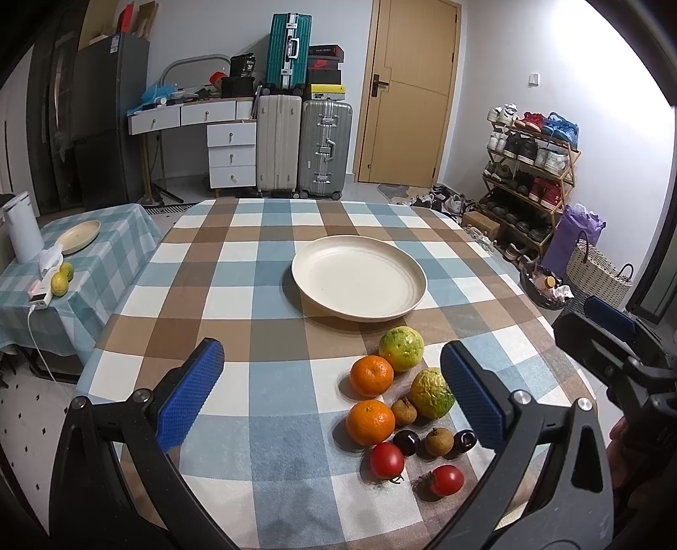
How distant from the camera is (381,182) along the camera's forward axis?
96.44 inches

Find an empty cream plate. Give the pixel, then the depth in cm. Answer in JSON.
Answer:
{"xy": [359, 283], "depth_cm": 38.4}

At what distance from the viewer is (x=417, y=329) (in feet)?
1.049

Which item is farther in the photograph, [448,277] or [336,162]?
[336,162]

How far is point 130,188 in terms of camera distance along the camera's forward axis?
1.519 m

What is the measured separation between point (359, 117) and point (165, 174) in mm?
1800

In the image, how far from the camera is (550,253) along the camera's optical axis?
1090 millimetres

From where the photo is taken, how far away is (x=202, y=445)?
0.548ft

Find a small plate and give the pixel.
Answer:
(79, 236)

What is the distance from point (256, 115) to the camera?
148.6 centimetres

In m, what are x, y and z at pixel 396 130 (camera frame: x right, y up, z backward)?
(0.598, 1.250, -2.152)

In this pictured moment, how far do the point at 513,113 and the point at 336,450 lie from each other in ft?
6.448

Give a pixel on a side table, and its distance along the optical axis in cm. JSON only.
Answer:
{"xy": [110, 254], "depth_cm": 55.3}

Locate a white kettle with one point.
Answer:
[22,232]

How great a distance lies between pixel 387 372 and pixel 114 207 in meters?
1.112

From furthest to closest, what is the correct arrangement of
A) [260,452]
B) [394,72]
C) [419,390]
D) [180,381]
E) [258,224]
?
[394,72]
[258,224]
[419,390]
[260,452]
[180,381]

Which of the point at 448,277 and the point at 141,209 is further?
the point at 141,209

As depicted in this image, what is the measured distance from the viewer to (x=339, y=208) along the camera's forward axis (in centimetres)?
62.5

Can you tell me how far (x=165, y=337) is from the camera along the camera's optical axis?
25.8 cm

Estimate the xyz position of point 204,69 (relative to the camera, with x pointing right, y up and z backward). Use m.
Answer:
(-1.024, 1.567, -1.456)

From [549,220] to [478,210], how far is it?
1.950 feet
